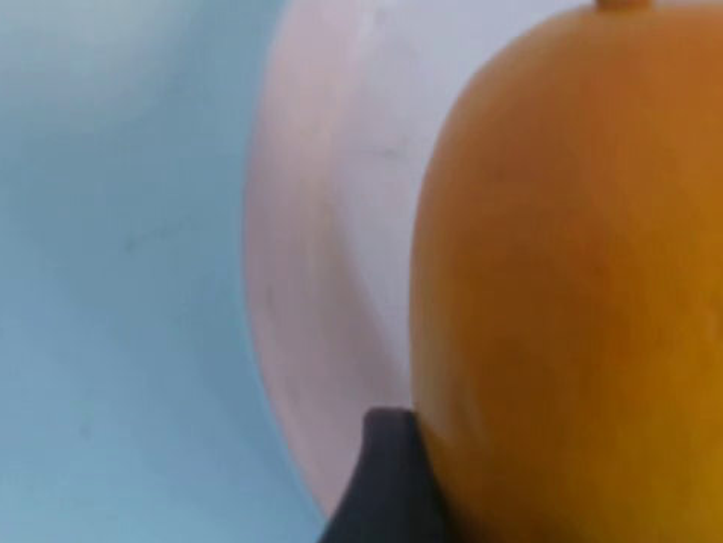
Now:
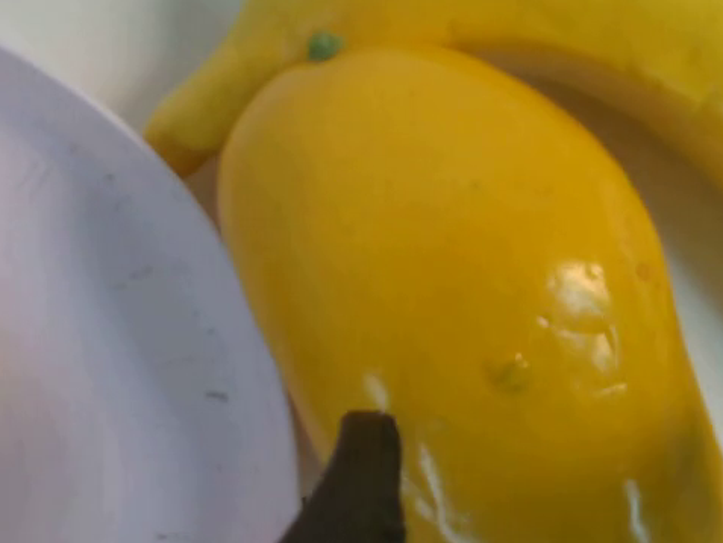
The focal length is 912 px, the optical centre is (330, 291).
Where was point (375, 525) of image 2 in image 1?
on the gripper
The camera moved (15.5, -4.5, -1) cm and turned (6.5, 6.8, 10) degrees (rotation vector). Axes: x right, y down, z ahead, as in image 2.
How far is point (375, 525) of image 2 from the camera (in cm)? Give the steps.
In image 1: it moves with the camera, so can't triangulate
Depth ≈ 8.2 cm
